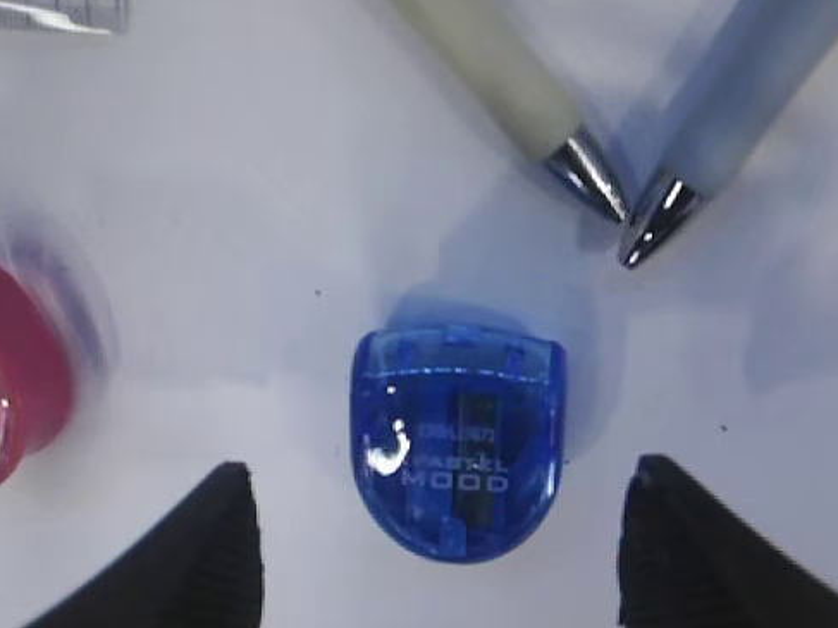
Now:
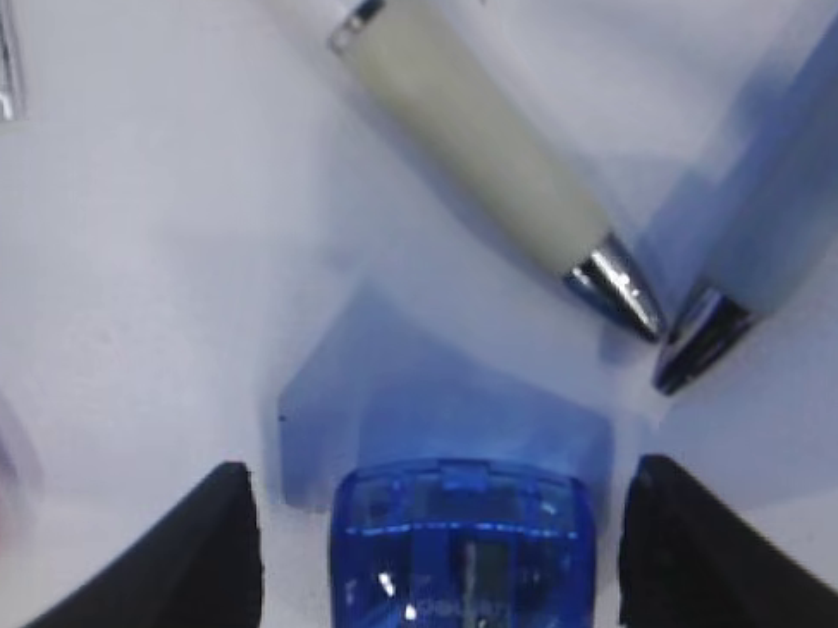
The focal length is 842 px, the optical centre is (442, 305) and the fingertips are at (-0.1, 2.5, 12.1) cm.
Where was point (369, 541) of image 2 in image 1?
[383, 381]
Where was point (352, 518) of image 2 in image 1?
[370, 363]
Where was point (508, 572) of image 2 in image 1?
[496, 410]
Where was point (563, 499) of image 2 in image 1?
[543, 355]
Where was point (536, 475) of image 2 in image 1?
[521, 334]
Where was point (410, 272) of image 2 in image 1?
[424, 166]
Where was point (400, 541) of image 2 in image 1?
[408, 381]
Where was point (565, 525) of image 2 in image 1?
[542, 375]
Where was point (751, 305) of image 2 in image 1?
[698, 188]
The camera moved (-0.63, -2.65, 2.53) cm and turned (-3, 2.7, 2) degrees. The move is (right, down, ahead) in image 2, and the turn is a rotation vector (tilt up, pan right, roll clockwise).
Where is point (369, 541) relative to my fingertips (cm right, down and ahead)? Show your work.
Same point in image 1: (383, 381)
Lens distortion: small
With the camera's turn undone = (383, 381) rotated by (3, -2.7, -2) degrees = (345, 340)
Parallax in y = 340 - 541 = -201 px
Pixels from centre = 340 - 305 = 35 px
Depth = (focal length · move down - pixels from centre · move ahead) / parallax = (842 · (-2.65) - 35 · 2.53) / (-201) = (-2231.3 - 88.55) / (-201) = -2319.85 / (-201) = 11.5 cm
Right of the camera = (x - centre x) · depth / focal length = (369 - 442) · 11.5 / 842 = -1.0 cm
Down from the camera = (y - centre y) · depth / focal length = (541 - 305) · 11.5 / 842 = 3.2 cm
From the fingertips = (right, down, depth) - fingertips = (-1.0, 3.2, 11.5) - (-0.1, 2.5, 12.1) = (-0.9, 0.7, -0.6) cm
Between the fingers? yes
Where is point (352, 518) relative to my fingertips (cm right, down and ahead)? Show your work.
Same point in image 1: (370, 363)
Lens distortion: small
With the camera's turn undone = (370, 363) rotated by (3, -2.7, -2) degrees = (331, 322)
Parallax in y = 322 - 518 = -196 px
Pixels from centre = 322 - 305 = 17 px
Depth = (focal length · move down - pixels from centre · move ahead) / parallax = (842 · (-2.65) - 17 · 2.53) / (-196) = (-2231.3 - 43.01) / (-196) = -2274.31 / (-196) = 11.6 cm
Right of the camera = (x - centre x) · depth / focal length = (352 - 442) · 11.6 / 842 = -1.2 cm
Down from the camera = (y - centre y) · depth / focal length = (518 - 305) · 11.6 / 842 = 2.9 cm
From the fingertips = (right, down, depth) - fingertips = (-1.2, 2.9, 11.6) - (-0.1, 2.5, 12.1) = (-1.1, 0.4, -0.5) cm
Between the fingers? yes
